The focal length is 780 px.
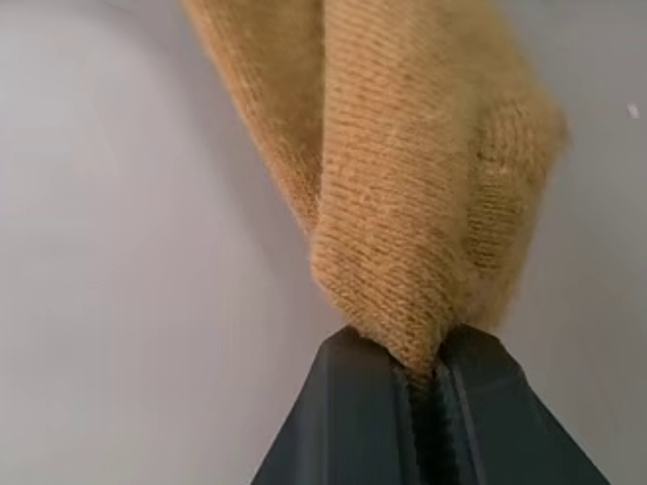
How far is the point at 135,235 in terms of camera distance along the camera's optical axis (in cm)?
13.3

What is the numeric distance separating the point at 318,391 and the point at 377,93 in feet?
0.167

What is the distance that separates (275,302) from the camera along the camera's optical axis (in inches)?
4.62

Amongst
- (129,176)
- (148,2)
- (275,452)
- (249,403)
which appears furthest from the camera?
(148,2)

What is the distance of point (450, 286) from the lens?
9.0cm

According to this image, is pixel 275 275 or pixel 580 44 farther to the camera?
pixel 580 44

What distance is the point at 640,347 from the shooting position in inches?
4.26

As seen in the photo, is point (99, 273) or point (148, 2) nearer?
point (99, 273)

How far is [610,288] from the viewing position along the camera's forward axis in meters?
0.114

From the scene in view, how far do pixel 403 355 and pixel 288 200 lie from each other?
0.047m

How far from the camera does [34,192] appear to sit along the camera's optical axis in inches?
5.56

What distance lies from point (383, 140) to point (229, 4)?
2.23 inches

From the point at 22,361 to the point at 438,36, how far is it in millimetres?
82

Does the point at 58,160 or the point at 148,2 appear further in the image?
the point at 148,2

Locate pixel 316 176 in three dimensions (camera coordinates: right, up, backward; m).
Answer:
(-0.001, 0.010, -0.121)

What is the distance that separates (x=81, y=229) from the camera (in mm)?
135

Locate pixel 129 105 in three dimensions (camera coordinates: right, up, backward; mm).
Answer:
(-38, 27, -155)

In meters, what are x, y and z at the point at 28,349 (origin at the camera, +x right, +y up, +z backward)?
(-0.046, -0.017, -0.120)

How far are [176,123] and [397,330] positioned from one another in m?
0.081

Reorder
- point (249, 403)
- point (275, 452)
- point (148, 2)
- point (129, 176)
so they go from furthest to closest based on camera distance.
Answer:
point (148, 2)
point (129, 176)
point (249, 403)
point (275, 452)

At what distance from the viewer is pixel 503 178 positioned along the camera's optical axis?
103 millimetres

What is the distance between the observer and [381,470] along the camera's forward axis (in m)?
0.066

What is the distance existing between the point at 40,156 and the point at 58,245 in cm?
2.3
